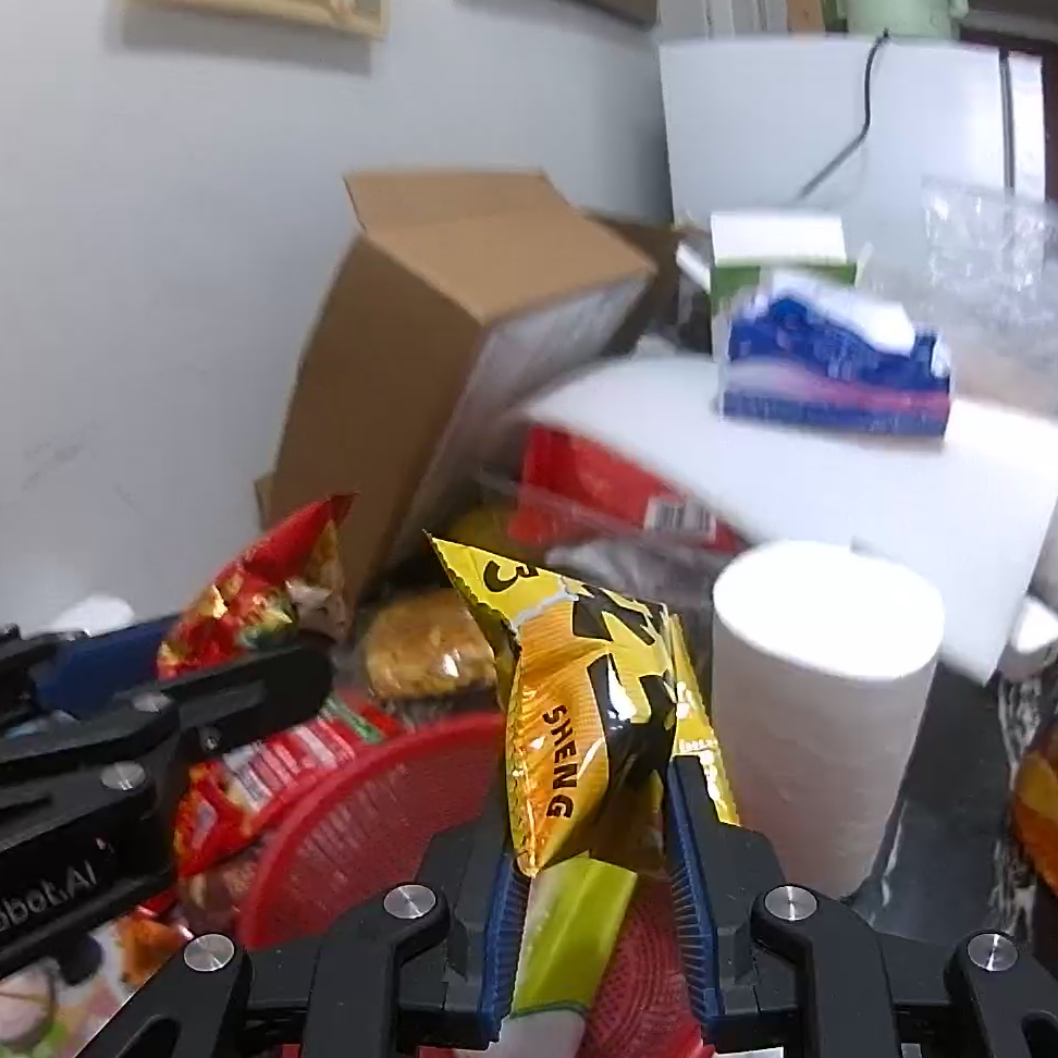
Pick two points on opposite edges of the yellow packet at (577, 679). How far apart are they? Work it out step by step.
True size ~ 5.9 cm
Edge pixels: (548, 570), (628, 867)
Size in pixels = sqrt((628 - 548)**2 + (867 - 570)**2) = 308 px
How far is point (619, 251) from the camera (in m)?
0.428
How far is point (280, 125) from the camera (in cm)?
34.7
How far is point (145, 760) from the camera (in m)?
0.088
